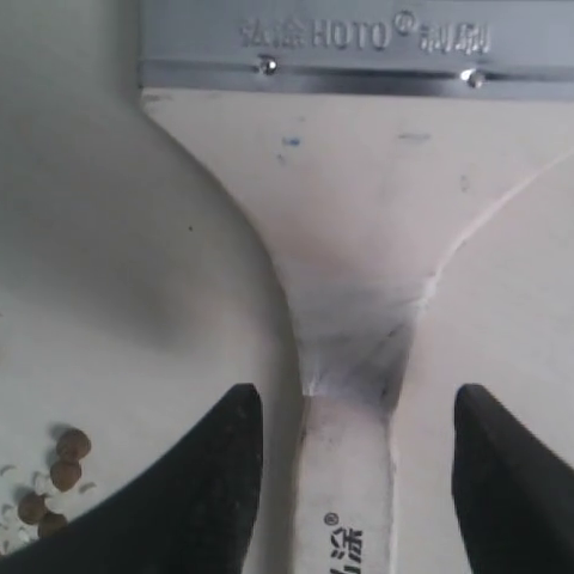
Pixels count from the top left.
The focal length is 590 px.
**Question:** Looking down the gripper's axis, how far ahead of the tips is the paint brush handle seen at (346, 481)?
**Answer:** Around 11 millimeters forward.

